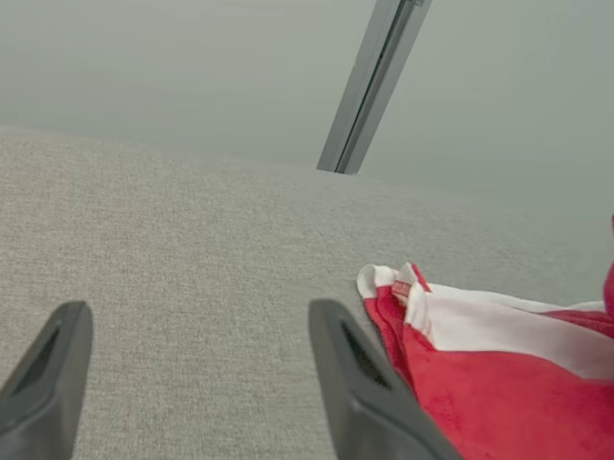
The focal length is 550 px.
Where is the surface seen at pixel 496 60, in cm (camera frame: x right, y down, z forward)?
(23.1, -21.0, 73.4)

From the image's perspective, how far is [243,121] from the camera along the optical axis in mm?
688

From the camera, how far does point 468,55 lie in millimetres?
723

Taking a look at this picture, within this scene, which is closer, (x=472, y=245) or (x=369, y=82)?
(x=472, y=245)

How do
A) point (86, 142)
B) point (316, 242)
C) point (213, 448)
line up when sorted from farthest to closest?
1. point (86, 142)
2. point (316, 242)
3. point (213, 448)

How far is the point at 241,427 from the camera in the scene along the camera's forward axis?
0.201 metres

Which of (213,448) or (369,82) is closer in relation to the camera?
(213,448)

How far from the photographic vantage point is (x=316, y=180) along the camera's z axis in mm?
423

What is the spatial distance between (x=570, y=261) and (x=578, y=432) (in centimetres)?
20.9

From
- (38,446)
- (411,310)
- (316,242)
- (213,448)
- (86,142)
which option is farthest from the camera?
(86,142)

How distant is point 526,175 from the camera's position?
2.763ft

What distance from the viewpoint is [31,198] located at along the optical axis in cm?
28.7

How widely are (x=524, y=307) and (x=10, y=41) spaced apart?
55.9 cm

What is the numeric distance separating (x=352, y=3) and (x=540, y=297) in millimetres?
426

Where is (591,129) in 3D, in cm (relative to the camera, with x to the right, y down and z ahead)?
(37.9, -13.6, 81.6)

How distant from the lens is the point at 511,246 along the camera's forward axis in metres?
0.409

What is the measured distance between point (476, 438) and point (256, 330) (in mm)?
96

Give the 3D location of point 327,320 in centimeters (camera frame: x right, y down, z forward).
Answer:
(0.3, 1.6, 9.8)

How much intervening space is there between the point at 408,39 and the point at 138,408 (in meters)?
0.610

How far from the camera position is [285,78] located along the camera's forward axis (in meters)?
0.670

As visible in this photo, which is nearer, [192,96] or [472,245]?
[472,245]

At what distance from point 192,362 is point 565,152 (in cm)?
74.8

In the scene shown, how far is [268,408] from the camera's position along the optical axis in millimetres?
212
